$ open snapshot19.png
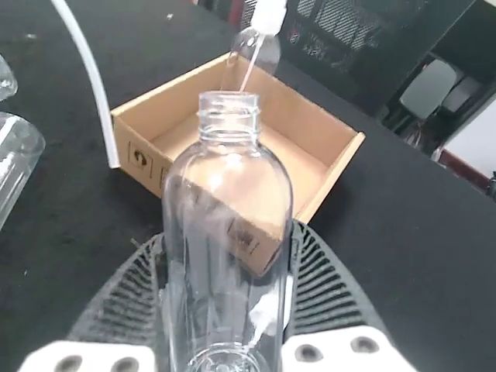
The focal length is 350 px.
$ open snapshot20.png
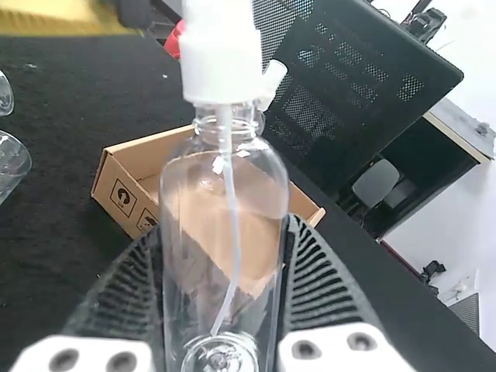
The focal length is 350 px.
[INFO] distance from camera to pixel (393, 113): 53.0 cm.
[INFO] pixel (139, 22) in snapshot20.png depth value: 13.5 cm.
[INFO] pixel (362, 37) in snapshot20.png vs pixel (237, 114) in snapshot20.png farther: Pixel (362, 37) in snapshot20.png.
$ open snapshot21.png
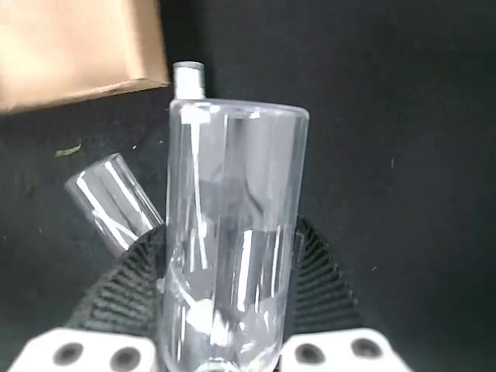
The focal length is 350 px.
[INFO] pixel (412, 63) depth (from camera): 22.2 cm.
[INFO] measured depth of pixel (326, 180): 24.6 cm.
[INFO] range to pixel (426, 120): 22.9 cm.
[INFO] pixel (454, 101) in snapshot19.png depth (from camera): 115.9 cm.
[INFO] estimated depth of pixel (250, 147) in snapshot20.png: 10.1 cm.
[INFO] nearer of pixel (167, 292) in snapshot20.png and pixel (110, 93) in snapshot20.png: Pixel (167, 292) in snapshot20.png.
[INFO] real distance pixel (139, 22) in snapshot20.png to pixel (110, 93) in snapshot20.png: 28.8 cm.
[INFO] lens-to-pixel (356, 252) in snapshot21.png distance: 25.7 cm.
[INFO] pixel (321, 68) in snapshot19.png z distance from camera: 60.5 cm.
